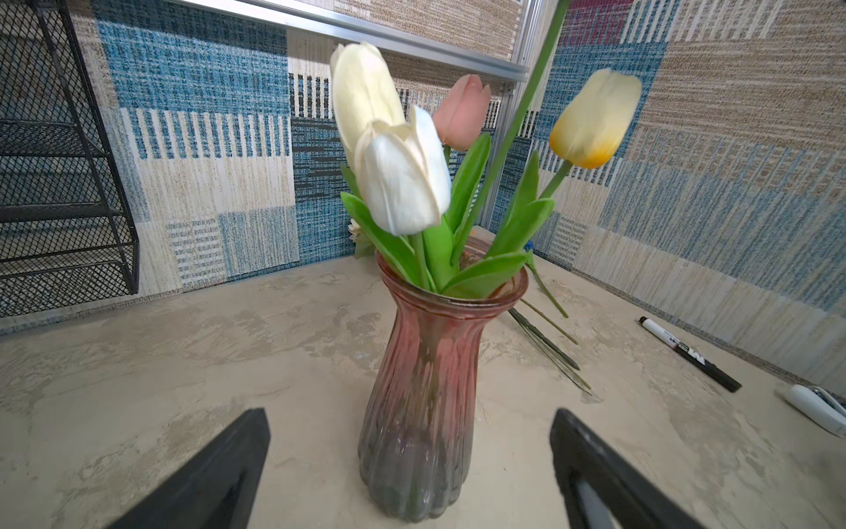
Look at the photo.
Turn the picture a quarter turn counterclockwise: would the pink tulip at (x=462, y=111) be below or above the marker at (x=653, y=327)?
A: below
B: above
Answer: A
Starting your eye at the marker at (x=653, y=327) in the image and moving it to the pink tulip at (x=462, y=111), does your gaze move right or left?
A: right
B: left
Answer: B
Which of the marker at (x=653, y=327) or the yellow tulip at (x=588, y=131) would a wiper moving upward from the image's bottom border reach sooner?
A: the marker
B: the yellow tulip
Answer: A
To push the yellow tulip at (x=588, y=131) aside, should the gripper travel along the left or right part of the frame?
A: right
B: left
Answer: A
